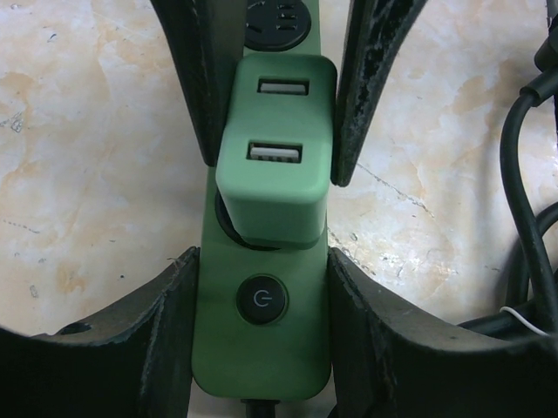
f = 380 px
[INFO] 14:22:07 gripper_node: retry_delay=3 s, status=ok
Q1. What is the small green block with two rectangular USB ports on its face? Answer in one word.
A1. Charger

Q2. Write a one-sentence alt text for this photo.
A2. A robot gripper holds a green USB adapter over a matching green strip with a round power button.

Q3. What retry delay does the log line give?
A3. 3 s

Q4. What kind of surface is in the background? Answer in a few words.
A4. A pale, marbled surface

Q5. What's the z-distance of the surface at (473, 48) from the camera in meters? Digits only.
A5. 0.212

